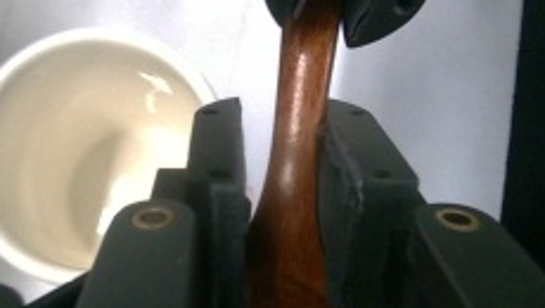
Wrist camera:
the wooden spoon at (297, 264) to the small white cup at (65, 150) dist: 10.3cm
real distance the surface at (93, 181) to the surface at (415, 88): 12.7cm
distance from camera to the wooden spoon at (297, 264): 8.9cm
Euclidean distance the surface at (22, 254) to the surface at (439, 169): 14.8cm
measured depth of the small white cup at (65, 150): 16.1cm
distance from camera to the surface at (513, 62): 21.3cm
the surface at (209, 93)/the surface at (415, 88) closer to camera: The surface at (209, 93)
